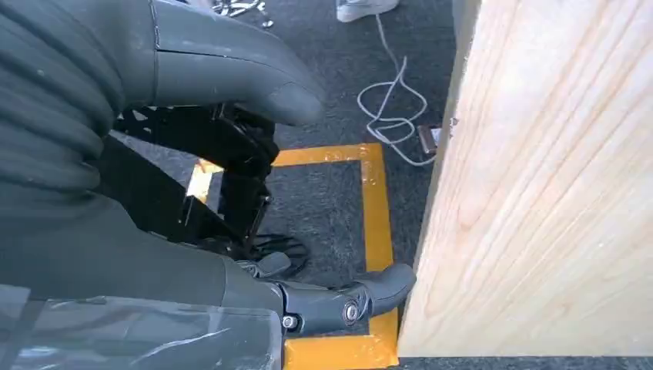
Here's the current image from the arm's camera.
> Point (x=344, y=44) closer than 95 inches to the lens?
Yes.
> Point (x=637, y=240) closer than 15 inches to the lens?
Yes.
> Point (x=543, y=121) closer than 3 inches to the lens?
No.
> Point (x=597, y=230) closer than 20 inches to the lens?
Yes.
